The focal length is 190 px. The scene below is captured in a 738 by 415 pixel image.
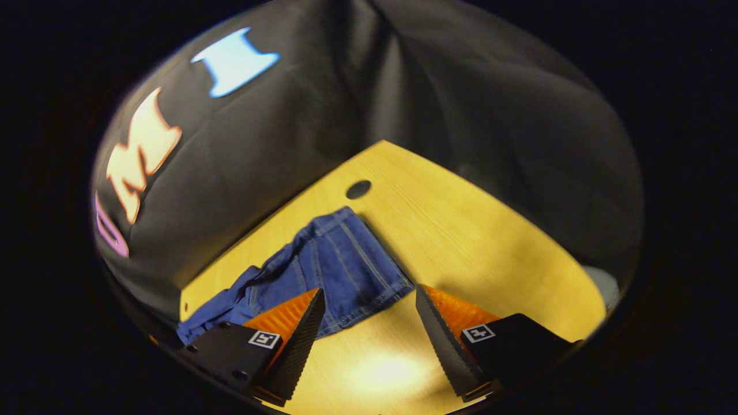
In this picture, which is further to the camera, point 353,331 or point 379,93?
point 379,93

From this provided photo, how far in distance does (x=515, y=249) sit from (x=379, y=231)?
0.17 m

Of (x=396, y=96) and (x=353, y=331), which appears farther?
(x=396, y=96)

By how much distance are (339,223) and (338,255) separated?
51 millimetres

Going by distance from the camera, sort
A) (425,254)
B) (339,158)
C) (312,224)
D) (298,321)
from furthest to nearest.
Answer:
(339,158) > (312,224) > (425,254) > (298,321)

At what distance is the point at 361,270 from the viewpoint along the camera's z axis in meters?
0.19

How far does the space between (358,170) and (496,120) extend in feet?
1.30

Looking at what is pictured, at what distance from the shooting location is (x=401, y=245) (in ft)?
0.71

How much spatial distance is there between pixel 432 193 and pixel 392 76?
0.41 meters

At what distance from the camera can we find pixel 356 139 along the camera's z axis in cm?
44.8

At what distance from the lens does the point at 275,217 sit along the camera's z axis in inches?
16.09

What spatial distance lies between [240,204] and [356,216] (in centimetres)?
33.4

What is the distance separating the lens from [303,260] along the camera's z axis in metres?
0.24

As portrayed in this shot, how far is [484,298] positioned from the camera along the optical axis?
5.24 inches

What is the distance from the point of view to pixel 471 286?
0.484 ft

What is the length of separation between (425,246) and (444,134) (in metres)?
0.46

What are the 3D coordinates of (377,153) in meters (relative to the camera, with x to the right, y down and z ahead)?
(0.017, -0.161, 0.429)

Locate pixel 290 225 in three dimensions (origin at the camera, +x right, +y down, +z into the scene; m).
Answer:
(-0.163, 0.031, 0.353)

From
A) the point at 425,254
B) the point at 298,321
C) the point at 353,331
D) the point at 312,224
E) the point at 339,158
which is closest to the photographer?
the point at 298,321

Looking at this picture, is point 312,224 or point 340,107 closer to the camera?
point 312,224

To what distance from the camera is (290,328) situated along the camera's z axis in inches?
2.92

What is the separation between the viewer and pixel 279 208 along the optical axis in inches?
16.99

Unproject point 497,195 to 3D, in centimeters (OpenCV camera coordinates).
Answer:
(39.5, -5.7, 47.6)
